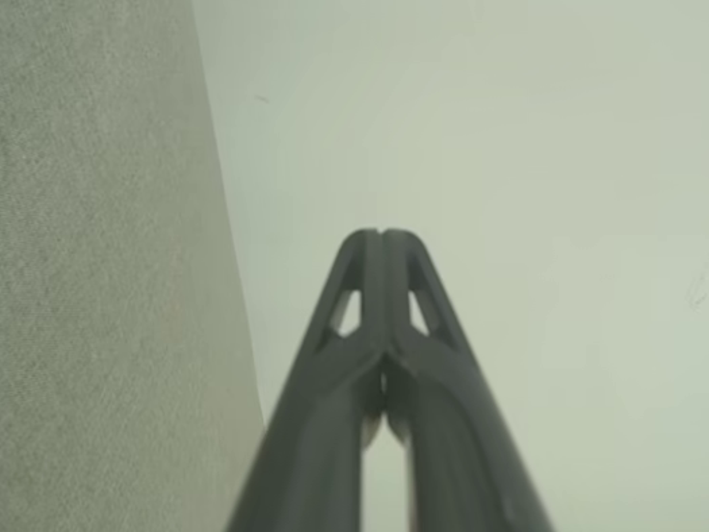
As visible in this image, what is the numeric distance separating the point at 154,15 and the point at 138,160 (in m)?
0.087

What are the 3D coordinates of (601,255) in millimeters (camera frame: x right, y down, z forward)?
(232, -10, 608)

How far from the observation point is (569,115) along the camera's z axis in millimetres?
536

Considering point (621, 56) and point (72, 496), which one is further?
point (621, 56)

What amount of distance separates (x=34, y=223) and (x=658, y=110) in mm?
484

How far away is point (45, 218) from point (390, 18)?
0.359m

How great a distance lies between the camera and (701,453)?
0.714 m

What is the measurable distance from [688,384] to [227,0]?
0.579 metres

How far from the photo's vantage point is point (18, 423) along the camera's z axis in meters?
0.222

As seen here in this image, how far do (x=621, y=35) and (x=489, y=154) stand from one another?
0.460ft

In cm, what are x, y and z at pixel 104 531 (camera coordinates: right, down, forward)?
(-11.1, 11.8, 29.3)

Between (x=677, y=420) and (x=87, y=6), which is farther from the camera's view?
(x=677, y=420)

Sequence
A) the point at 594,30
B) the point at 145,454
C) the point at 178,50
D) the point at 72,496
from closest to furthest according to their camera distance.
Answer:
the point at 72,496 < the point at 145,454 < the point at 178,50 < the point at 594,30

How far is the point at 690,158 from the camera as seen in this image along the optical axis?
0.545m

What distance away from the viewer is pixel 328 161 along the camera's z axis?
578 millimetres

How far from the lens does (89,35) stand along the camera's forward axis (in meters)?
0.266

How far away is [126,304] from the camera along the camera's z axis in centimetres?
30.8

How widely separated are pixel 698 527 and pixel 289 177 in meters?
0.634

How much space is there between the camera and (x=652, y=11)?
48.8 cm

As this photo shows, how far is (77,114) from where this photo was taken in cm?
25.7

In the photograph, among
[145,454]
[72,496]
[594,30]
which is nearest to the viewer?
[72,496]

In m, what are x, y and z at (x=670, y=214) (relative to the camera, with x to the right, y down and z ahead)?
(0.282, -0.047, 0.575)
